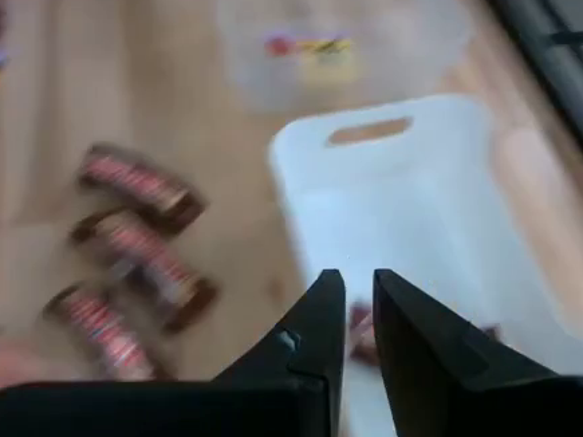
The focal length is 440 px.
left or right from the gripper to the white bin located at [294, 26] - left
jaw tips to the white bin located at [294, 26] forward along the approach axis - 0.350 metres
